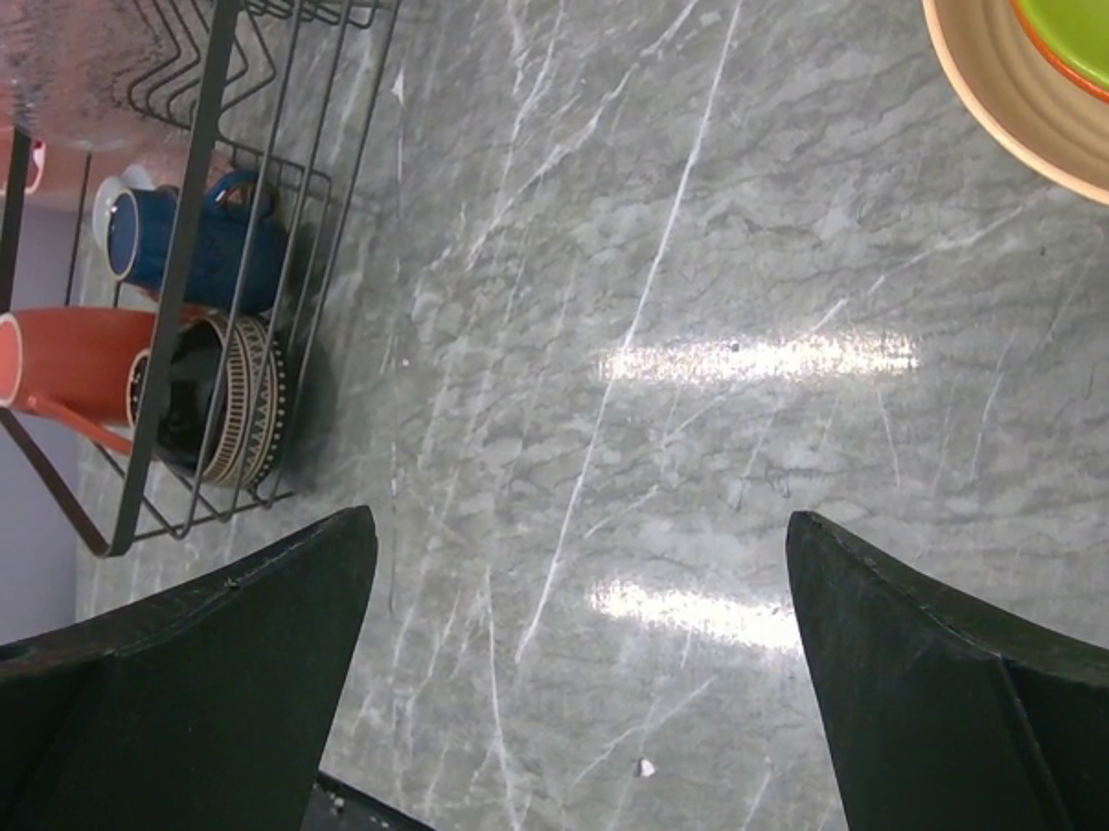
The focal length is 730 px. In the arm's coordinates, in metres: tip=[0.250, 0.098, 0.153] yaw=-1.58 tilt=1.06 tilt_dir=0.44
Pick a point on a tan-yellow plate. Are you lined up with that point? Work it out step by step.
Tan-yellow plate: at (1089, 146)
Where the gripper would land if it went straight down: (833, 498)
Gap right in the image ≈ 0.082 m
Gap up in the image ≈ 0.102 m
Image right, in the arm's axes = (cos(yaw), sin(yaw)) = (cos(-1.58), sin(-1.58)) = (-0.009, -1.000)
Image up, in the arm's axes = (-sin(yaw), cos(yaw)) = (1.000, -0.009)
Move = gap right * image right + gap up * image up = 0.082 * (-0.009, -1.000) + 0.102 * (1.000, -0.009) = (0.101, -0.083) m
Goal = tip + move = (0.250, 0.098) + (0.101, -0.083) = (0.351, 0.015) m
Length of the move = sqrt(0.101^2 + (-0.083)^2) = 0.131 m
Lined up (within 0.02 m)? 0.131 >= 0.02, so no
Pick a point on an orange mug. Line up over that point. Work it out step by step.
Orange mug: at (67, 357)
Where the gripper would land if it went straight down: (833, 498)
Gap right in the image ≈ -0.430 m
Gap up in the image ≈ 0.076 m
Image right, in the arm's axes = (cos(yaw), sin(yaw)) = (cos(-1.58), sin(-1.58)) = (-0.009, -1.000)
Image up, in the arm's axes = (-sin(yaw), cos(yaw)) = (1.000, -0.009)
Move = gap right * image right + gap up * image up = -0.430 * (-0.009, -1.000) + 0.076 * (1.000, -0.009) = (0.080, 0.429) m
Goal = tip + move = (0.250, 0.098) + (0.080, 0.429) = (0.330, 0.527) m
Length of the move = sqrt(0.080^2 + 0.429^2) = 0.436 m
Lined up before moving (within 0.02 m)? 0.436 >= 0.02, so no
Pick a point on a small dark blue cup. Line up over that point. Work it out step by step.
Small dark blue cup: at (137, 238)
Where the gripper would land if it went straight down: (833, 498)
Gap right in the image ≈ -0.329 m
Gap up in the image ≈ 0.131 m
Image right, in the arm's axes = (cos(yaw), sin(yaw)) = (cos(-1.58), sin(-1.58)) = (-0.009, -1.000)
Image up, in the arm's axes = (-sin(yaw), cos(yaw)) = (1.000, -0.009)
Move = gap right * image right + gap up * image up = -0.329 * (-0.009, -1.000) + 0.131 * (1.000, -0.009) = (0.134, 0.328) m
Goal = tip + move = (0.250, 0.098) + (0.134, 0.328) = (0.384, 0.426) m
Length of the move = sqrt(0.134^2 + 0.328^2) = 0.354 m
Lined up before moving (within 0.02 m)? 0.354 >= 0.02, so no
